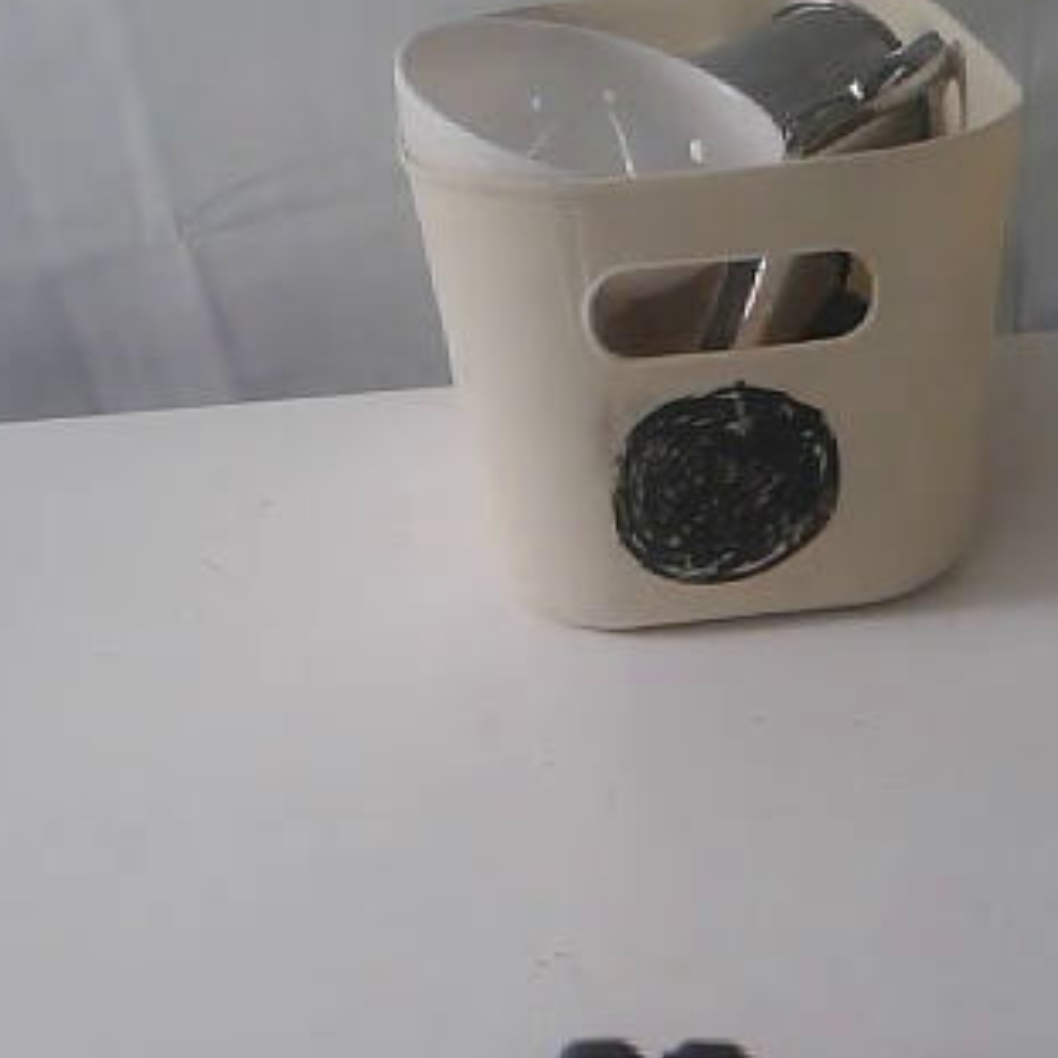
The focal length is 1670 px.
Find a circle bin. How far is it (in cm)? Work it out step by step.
Position in the image: (777, 477)
Edges: (448, 331), (999, 272)
Size in the image = sqrt((999 - 448)^2 + (331 - 272)^2) = 554 px
Real size ≈ 15.7 cm
Distance from the camera = focal length * real size / size in the image = 1670 * 15.7 / 554 = 47.3 cm
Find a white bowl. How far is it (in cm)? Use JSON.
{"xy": [511, 96], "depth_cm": 50.0}
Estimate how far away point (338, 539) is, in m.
0.602
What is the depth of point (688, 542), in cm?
49.9
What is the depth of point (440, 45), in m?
0.492
